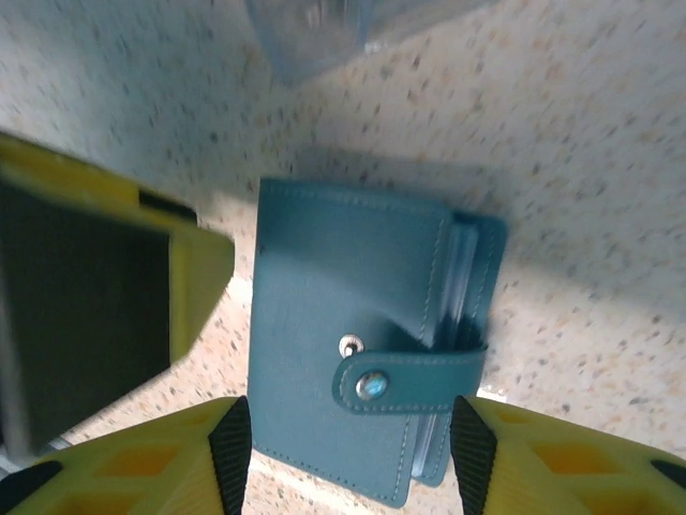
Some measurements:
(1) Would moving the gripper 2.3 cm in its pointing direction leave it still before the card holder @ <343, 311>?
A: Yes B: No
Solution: A: Yes
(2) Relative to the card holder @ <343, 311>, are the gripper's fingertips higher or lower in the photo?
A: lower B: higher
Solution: A: lower
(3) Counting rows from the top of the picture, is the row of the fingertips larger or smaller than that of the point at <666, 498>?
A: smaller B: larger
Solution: A: smaller
